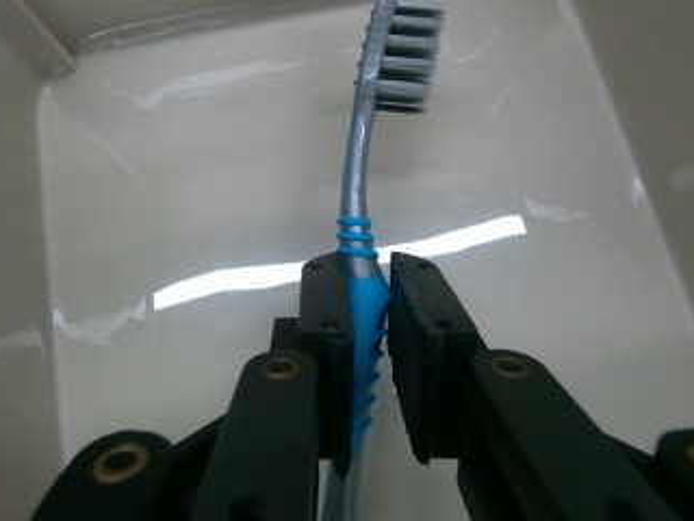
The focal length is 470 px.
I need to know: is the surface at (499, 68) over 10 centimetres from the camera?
yes

